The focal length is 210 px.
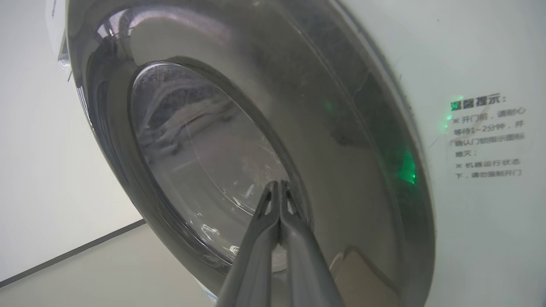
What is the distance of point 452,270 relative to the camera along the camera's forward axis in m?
0.126

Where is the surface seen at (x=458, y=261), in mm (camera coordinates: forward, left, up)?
(121, -111, -65)

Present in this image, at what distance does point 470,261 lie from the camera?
0.385 ft

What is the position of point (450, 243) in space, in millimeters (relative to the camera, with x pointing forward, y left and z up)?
(120, -104, -53)

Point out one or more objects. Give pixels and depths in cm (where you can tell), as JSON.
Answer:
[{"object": "door", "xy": [341, 106]}, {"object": "text sticker", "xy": [486, 137], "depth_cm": 8.7}]

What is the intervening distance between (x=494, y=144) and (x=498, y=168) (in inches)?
0.50

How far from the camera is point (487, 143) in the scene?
88 millimetres

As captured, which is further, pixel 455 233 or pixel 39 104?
pixel 39 104

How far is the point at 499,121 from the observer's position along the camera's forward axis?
83 mm

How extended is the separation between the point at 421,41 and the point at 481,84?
29 millimetres

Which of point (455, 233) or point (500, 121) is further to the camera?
point (455, 233)

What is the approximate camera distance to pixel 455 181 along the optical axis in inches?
4.08

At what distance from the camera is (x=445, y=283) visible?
133mm

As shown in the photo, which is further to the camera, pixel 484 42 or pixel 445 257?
pixel 445 257

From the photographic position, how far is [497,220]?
10.0 cm

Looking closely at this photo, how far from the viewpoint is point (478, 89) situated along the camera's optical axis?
8.2 centimetres

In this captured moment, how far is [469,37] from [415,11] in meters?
0.023
